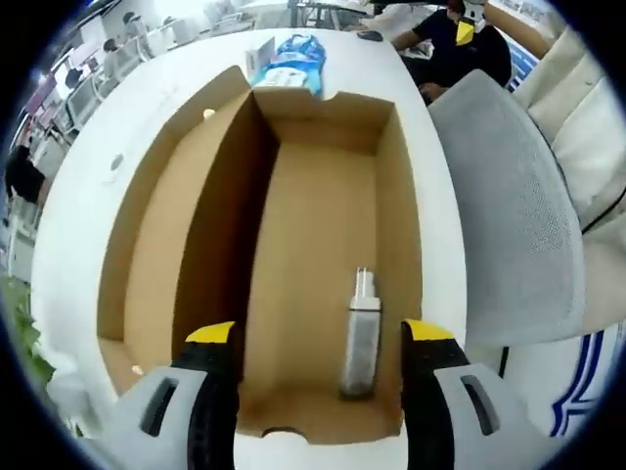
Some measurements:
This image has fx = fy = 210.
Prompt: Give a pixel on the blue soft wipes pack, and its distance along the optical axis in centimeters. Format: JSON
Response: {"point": [290, 61], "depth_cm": 29}

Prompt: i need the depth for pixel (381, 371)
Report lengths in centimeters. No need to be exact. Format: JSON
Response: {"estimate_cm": 14}

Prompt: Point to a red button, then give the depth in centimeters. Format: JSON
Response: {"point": null, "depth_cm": null}

